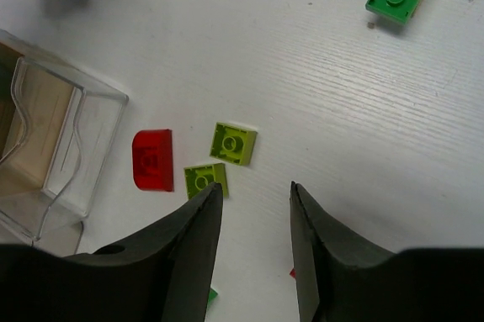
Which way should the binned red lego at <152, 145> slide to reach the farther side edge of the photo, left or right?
Right.
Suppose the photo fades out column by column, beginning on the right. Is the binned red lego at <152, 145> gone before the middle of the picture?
No.
